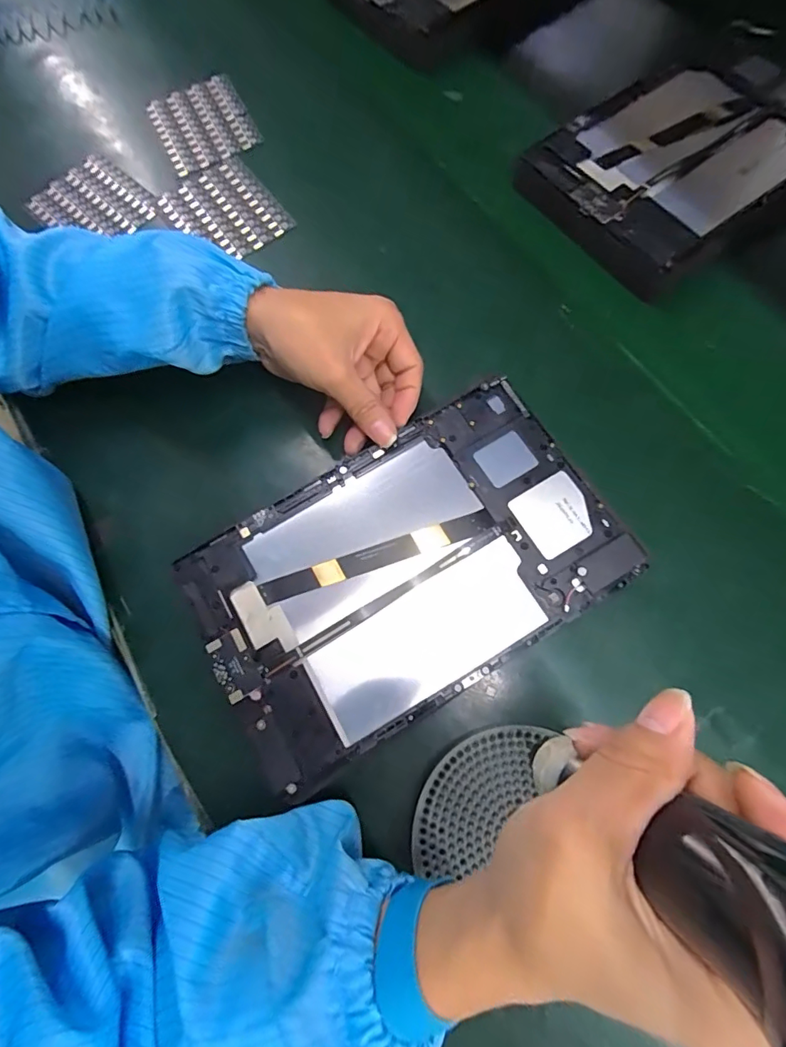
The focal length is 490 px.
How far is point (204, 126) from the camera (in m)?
0.431
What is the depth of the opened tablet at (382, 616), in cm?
28.5
